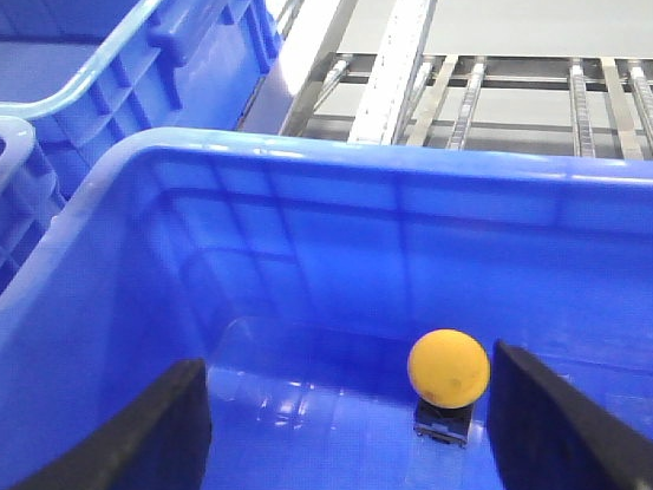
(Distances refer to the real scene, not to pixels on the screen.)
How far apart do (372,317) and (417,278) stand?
0.194 ft

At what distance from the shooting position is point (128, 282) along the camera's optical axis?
0.295 metres

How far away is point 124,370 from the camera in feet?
0.981

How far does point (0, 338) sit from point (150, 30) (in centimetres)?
23.3

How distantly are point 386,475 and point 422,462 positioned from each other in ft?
0.068

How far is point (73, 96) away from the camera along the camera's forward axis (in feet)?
1.056

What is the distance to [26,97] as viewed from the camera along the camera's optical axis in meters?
0.621

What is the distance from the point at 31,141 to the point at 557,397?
29.0 centimetres

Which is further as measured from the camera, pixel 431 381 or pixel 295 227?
pixel 295 227

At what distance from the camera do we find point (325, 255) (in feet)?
1.045

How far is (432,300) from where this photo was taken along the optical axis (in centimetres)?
32.5

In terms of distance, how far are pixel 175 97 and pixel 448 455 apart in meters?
0.305

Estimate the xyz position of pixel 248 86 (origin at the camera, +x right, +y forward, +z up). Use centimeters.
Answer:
(-7.4, 55.3, 15.1)

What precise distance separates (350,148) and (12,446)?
0.601ft

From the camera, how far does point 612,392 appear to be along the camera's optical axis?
1.056 ft

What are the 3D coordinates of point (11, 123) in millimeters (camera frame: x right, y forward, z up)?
(-164, 308, 63)

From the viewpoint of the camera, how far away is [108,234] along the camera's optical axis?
27.7 cm

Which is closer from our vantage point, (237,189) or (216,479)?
(237,189)

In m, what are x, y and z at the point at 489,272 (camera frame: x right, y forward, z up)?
(0.082, 0.289, -0.014)

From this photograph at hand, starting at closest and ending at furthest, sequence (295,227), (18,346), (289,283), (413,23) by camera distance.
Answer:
1. (18,346)
2. (295,227)
3. (289,283)
4. (413,23)

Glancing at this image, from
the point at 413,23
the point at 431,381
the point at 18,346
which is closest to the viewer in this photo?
the point at 18,346

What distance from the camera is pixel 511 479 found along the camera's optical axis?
0.105 metres

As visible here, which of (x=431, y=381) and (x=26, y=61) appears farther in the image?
(x=26, y=61)
